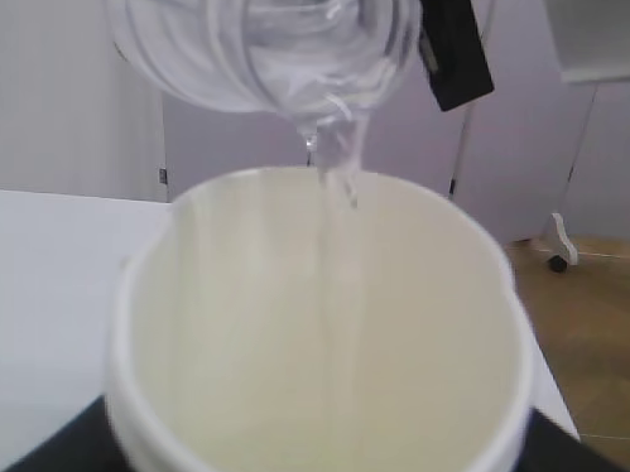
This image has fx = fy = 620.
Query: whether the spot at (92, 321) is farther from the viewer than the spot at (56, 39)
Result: no
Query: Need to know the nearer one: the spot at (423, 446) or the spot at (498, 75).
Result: the spot at (423, 446)
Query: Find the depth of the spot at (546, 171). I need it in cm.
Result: 178.9 centimeters
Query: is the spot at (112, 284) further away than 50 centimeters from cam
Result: no
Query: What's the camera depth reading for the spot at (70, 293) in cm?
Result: 40.9 centimeters
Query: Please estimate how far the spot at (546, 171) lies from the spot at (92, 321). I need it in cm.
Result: 163.0 centimeters
